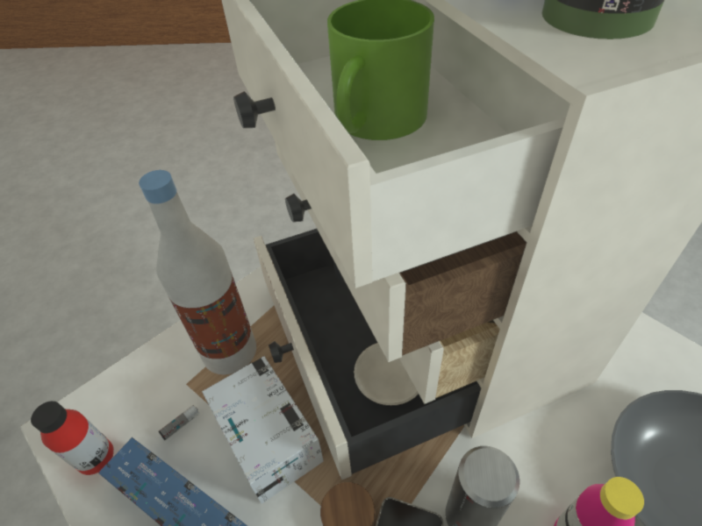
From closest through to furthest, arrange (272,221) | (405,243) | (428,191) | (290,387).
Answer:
(428,191)
(405,243)
(290,387)
(272,221)

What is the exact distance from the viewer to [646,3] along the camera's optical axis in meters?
0.28

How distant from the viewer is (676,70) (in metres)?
0.27

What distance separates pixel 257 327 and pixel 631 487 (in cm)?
48.5

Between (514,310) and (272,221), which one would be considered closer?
(514,310)

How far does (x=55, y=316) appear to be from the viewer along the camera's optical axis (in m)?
1.88

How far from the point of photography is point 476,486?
1.398 ft

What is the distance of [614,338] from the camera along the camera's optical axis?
1.770 ft

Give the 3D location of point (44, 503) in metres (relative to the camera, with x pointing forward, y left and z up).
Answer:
(1.422, 0.887, -0.697)

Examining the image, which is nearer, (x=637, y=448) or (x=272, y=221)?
(x=637, y=448)

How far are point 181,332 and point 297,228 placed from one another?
1.45 metres

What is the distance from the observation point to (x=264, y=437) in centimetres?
53.2

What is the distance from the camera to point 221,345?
0.61 m

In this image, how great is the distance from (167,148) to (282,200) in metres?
0.80

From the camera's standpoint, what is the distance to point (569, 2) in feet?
0.97

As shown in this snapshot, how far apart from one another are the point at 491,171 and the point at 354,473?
413 millimetres

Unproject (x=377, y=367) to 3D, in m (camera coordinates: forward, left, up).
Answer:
(0.640, -0.035, -0.136)
